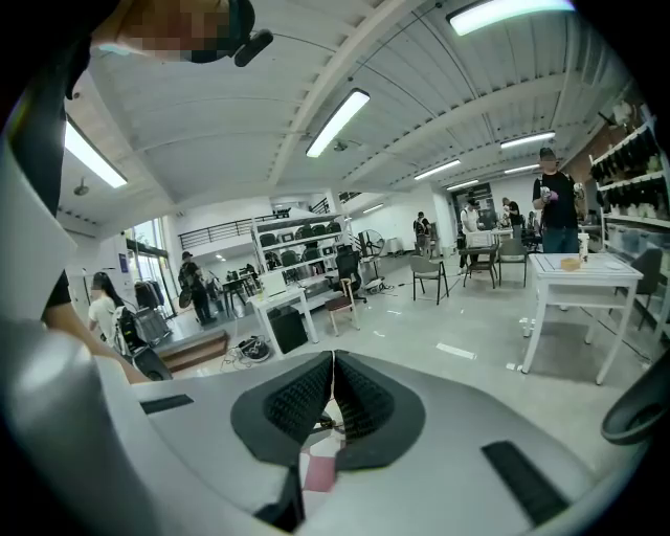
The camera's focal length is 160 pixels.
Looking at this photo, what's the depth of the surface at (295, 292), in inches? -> Estimated at 72.0 inches.
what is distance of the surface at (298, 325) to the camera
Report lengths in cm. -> It's roughly 200.5 centimetres from the lens.
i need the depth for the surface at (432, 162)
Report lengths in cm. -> Close to 337.0 centimetres.
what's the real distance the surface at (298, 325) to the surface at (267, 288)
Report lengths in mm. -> Best guess: 638 millimetres.
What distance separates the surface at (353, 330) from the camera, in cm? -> It's about 214.3 centimetres away.
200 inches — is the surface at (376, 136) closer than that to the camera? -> Yes.
